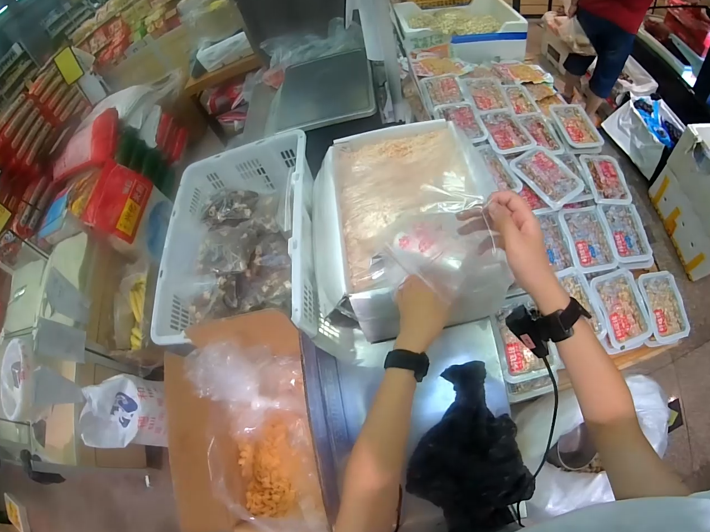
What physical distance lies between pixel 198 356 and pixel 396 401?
0.33 m

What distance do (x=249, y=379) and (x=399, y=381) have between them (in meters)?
0.26

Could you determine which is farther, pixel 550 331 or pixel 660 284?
pixel 660 284

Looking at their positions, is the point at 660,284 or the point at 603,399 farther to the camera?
the point at 660,284

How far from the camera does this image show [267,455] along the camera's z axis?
60.0cm

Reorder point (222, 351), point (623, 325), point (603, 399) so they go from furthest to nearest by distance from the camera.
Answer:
point (623, 325) > point (222, 351) > point (603, 399)

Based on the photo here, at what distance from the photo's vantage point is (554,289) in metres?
0.33

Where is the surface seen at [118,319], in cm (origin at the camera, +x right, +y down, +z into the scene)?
(-115.4, 25.6, 137.1)

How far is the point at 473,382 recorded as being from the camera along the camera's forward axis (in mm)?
551

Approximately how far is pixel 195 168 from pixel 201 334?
47.0cm

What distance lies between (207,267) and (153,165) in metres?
1.60

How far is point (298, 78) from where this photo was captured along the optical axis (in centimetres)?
85.0

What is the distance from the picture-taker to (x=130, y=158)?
1648mm

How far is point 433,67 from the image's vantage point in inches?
39.43

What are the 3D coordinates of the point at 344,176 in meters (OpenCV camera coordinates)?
(-0.023, -0.189, 0.713)

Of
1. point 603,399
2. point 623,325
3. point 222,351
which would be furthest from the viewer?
point 623,325

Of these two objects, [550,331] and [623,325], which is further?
[623,325]

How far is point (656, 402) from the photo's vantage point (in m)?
0.50

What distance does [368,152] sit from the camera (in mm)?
747

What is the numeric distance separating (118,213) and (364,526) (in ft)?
5.31

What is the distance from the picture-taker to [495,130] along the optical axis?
0.80 metres

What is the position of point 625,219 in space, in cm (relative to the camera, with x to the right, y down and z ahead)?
(66.6, -11.6, 65.5)

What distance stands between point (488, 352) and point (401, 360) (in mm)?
289
